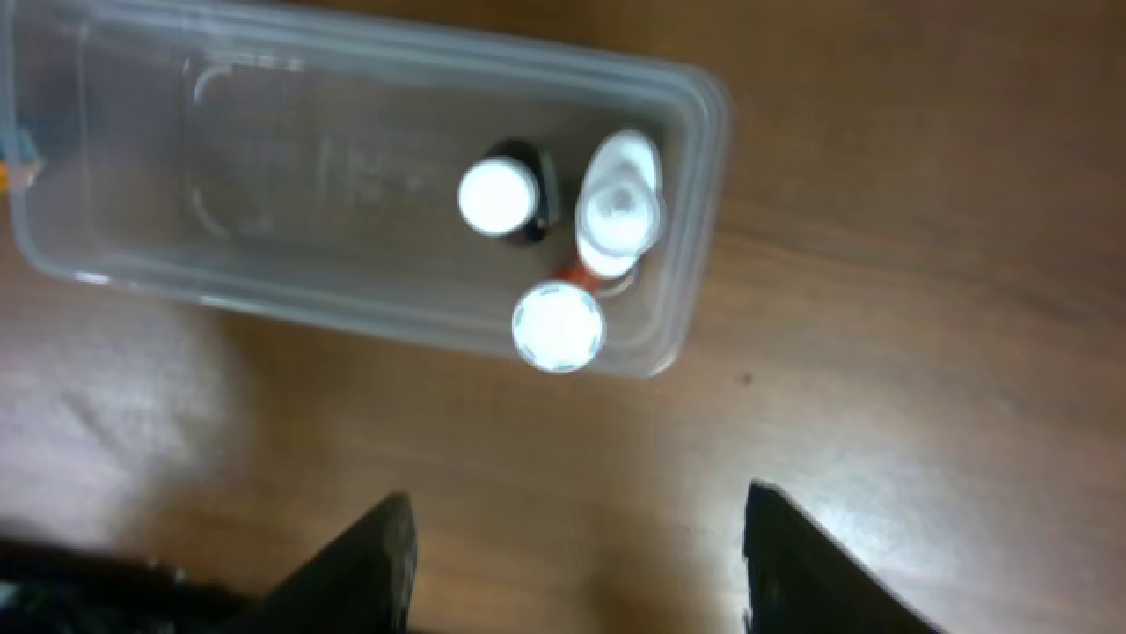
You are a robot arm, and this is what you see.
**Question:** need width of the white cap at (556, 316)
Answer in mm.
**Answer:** 35 millimetres, roughly.

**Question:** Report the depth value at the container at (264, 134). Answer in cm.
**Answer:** Its depth is about 34.9 centimetres.

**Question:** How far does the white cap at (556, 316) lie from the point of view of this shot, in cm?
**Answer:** About 21.6 centimetres from the camera.

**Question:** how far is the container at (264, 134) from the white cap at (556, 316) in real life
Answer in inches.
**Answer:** Roughly 9.9 inches.

